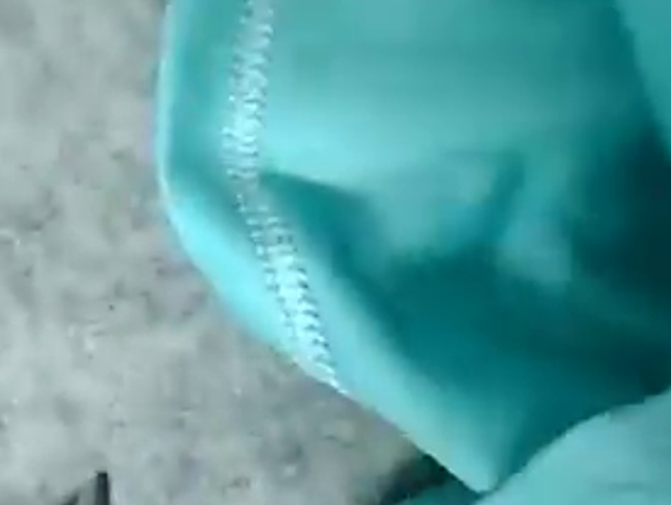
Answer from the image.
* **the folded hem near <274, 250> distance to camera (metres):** 0.164
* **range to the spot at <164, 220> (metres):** 0.168
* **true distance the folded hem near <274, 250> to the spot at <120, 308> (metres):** 0.029
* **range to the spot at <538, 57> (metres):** 0.163
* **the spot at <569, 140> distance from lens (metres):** 0.169
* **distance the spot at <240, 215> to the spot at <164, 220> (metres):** 0.013
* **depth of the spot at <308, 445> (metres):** 0.189
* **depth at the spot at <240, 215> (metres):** 0.163
